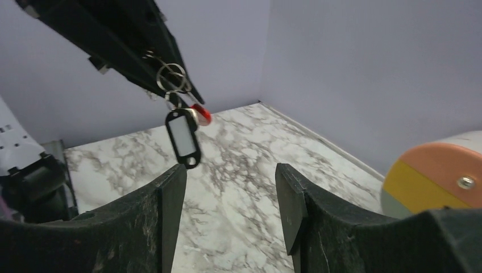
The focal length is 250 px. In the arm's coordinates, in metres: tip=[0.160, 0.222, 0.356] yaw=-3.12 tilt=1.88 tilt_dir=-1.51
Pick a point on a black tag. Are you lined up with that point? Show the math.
Black tag: pixel (181, 124)
Where the gripper would land if lowered vertically: below the image
Gap right in the image ~ -0.042 m
Gap up in the image ~ 0.057 m
Image right, in the arm's axes = (cos(yaw), sin(yaw)) = (cos(-3.12), sin(-3.12)) = (-1.000, -0.022)
Image up, in the arm's axes = (-sin(yaw), cos(yaw)) = (0.022, -1.000)
Move = gap right * image right + gap up * image up = -0.042 * (-1.000, -0.022) + 0.057 * (0.022, -1.000) = (0.043, -0.056) m
Goal = tip + move = (0.160, 0.222) + (0.043, -0.056) = (0.203, 0.166) m
Length of the move = sqrt(0.043**2 + (-0.056)**2) = 0.071 m
Lined up (within 0.02 m)? 0.071 >= 0.02, so no
